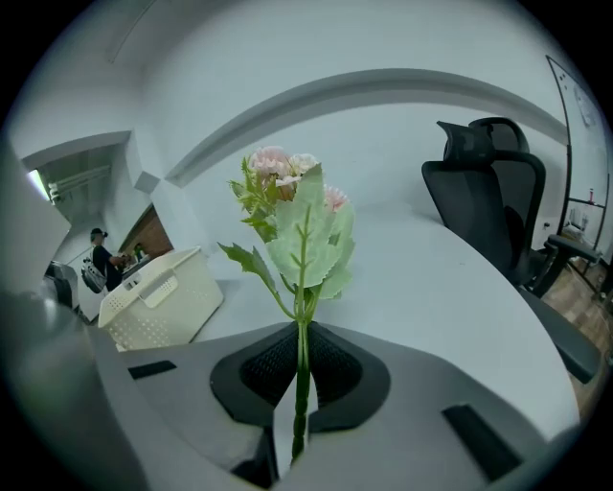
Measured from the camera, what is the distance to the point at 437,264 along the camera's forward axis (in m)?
0.24

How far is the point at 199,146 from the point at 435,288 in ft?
4.67

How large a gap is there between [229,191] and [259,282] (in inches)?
39.65

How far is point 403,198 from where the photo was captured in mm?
786

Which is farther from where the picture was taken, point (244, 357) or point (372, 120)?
point (372, 120)

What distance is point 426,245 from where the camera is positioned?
0.30m

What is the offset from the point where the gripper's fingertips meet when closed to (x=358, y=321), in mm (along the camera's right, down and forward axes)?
(86, 56, 89)

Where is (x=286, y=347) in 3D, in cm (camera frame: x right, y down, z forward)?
(-1.2, 6.4, 8.3)

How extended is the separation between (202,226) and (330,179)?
1.32 meters

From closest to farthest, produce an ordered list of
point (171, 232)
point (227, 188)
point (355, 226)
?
1. point (355, 226)
2. point (227, 188)
3. point (171, 232)

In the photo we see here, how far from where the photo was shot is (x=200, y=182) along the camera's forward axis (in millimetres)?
1064

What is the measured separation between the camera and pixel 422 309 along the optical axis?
0.570 feet

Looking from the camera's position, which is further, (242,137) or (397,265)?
(242,137)

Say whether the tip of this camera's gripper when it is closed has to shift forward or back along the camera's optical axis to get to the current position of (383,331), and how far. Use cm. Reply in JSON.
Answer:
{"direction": "forward", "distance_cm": 6.3}

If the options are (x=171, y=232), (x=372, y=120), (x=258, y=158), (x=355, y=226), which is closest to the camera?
(x=258, y=158)

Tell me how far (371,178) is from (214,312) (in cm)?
97.4

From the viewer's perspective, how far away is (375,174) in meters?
0.77

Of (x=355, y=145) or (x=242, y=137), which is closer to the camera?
(x=355, y=145)

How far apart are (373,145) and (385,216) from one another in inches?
19.49

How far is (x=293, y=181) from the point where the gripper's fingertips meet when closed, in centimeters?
10.7

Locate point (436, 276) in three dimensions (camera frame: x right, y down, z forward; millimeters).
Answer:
(244, 53, 213)

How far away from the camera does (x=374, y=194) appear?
0.83 metres

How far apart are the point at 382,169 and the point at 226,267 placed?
0.96 m

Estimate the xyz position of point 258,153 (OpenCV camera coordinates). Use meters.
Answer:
(-0.042, -0.083, 0.111)

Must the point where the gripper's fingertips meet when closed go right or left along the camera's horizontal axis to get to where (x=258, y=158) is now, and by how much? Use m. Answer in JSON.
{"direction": "left", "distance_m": 0.034}

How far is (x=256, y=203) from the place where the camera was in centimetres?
11.2

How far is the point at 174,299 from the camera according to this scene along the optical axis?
198 millimetres
